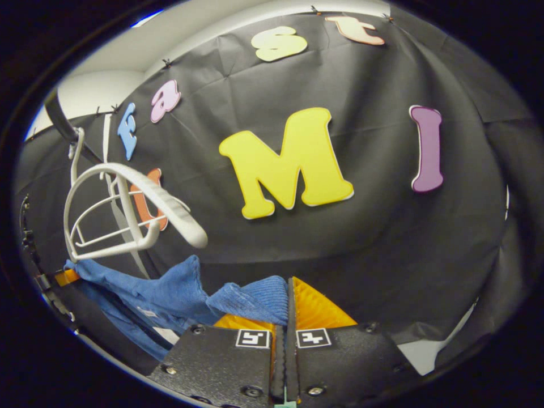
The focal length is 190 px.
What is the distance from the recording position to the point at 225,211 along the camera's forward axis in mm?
589

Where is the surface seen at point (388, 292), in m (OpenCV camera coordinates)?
(0.431, 0.377, 0.497)

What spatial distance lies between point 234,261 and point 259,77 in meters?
0.742

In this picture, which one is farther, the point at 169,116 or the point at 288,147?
the point at 169,116

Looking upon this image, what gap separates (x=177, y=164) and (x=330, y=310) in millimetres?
720

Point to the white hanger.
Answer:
(129, 209)

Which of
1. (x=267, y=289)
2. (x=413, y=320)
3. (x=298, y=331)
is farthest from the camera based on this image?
(x=413, y=320)

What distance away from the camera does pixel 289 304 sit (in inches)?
3.81

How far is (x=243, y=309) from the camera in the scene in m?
0.090

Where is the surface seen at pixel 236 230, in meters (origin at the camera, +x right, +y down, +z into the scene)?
(-0.120, 0.099, 0.590)

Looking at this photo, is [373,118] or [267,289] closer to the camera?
[267,289]

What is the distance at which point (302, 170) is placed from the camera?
48.1cm

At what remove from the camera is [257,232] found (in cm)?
56.6

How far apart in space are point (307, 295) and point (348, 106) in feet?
1.702

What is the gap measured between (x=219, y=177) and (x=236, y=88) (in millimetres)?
371

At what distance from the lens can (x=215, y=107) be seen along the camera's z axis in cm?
54.0

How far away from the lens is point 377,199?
1.436 feet

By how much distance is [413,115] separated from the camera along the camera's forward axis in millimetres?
326
